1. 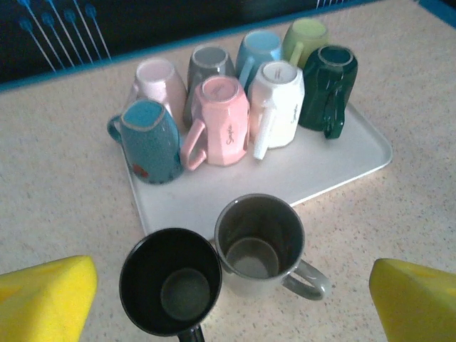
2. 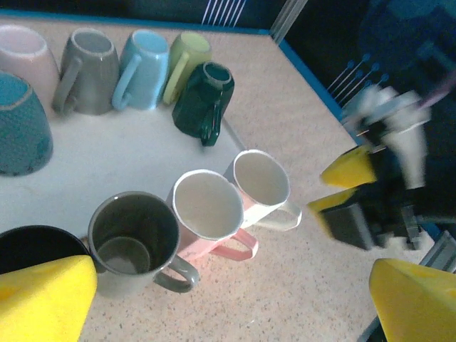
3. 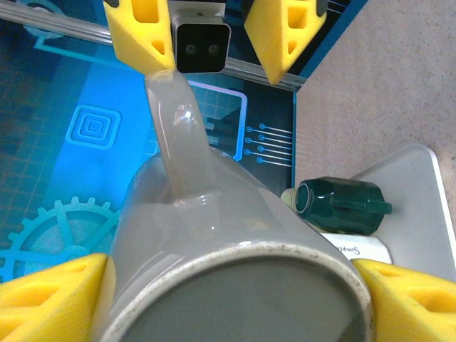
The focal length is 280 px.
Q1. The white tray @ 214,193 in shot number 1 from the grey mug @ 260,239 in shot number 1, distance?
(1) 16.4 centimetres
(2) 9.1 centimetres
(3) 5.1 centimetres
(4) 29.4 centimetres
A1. (2) 9.1 centimetres

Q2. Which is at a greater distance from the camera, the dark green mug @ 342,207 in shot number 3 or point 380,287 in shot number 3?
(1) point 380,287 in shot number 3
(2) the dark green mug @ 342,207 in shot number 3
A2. (2) the dark green mug @ 342,207 in shot number 3

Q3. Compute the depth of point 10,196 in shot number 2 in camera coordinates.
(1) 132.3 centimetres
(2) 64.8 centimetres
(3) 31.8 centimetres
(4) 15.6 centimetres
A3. (3) 31.8 centimetres

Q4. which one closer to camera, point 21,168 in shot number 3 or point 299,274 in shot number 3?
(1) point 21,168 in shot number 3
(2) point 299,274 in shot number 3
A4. (2) point 299,274 in shot number 3

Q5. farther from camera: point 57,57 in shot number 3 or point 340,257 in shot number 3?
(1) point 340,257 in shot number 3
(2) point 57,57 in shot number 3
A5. (2) point 57,57 in shot number 3

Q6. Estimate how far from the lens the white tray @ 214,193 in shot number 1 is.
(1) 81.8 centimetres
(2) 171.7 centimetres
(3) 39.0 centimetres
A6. (3) 39.0 centimetres

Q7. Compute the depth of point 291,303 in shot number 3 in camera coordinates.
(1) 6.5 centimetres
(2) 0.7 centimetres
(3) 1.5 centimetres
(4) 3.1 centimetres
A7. (1) 6.5 centimetres

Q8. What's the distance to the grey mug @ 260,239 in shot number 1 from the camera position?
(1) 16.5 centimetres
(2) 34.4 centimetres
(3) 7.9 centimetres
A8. (2) 34.4 centimetres

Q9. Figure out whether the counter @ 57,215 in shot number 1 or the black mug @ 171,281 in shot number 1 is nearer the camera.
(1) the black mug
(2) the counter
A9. (1) the black mug

